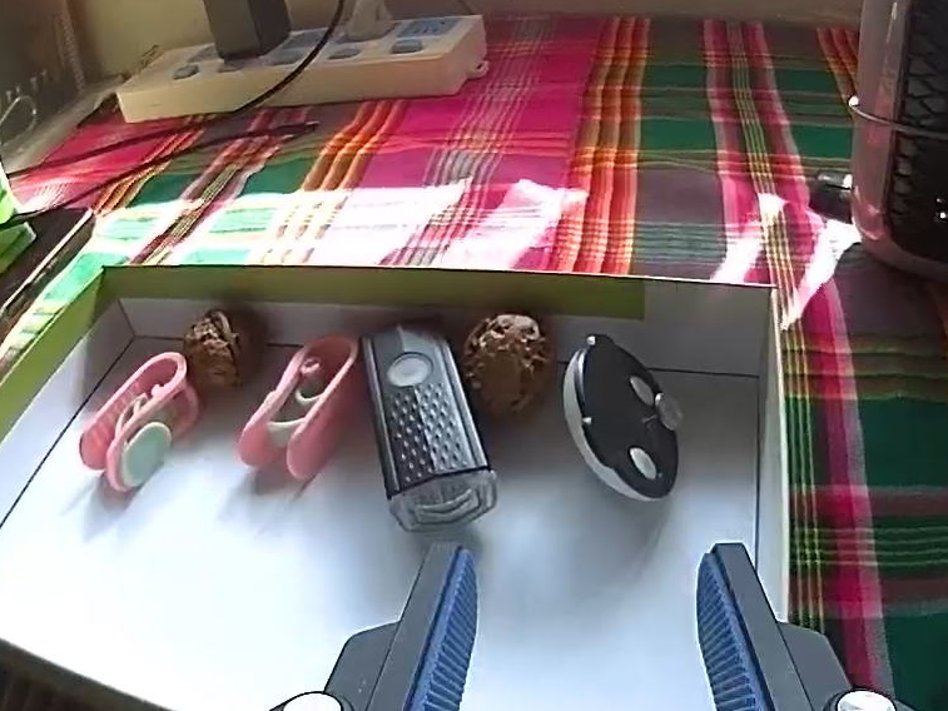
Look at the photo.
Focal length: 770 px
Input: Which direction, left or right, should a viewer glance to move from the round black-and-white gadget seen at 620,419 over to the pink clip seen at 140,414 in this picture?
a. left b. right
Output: a
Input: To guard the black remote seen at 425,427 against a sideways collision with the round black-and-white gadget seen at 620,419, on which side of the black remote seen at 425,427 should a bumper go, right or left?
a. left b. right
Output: b
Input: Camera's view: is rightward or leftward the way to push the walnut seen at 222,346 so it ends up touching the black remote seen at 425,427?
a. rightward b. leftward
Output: a
